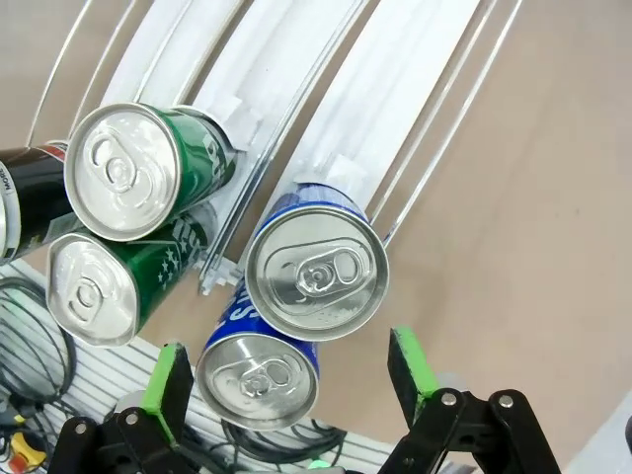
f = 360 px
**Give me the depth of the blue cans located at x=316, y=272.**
125 mm

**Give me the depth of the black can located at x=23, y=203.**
121 mm

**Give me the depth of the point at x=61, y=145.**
170 mm

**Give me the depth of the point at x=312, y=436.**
492 mm

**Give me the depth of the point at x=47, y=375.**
463 mm

